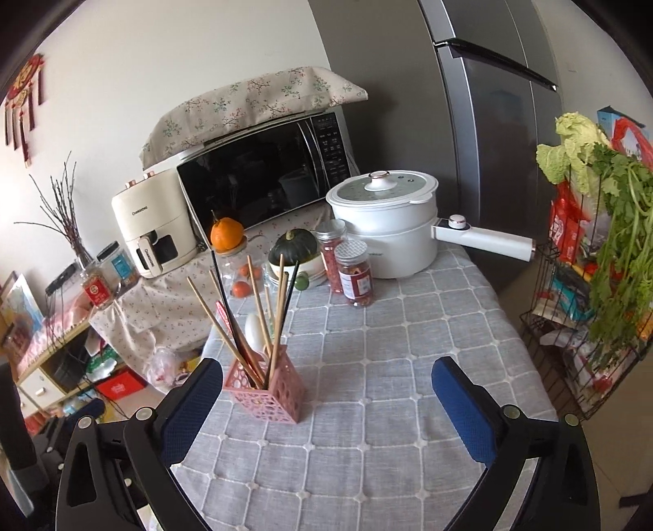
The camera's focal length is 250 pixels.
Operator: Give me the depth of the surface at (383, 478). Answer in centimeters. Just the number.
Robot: 22.9
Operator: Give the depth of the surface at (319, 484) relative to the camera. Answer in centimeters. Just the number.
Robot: 23.9
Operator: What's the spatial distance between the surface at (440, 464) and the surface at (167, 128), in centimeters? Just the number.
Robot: 78.1
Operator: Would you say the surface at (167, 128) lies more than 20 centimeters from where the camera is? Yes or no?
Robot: Yes.
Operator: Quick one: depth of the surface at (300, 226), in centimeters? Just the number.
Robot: 73.7
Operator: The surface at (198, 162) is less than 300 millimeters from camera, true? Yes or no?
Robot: No.
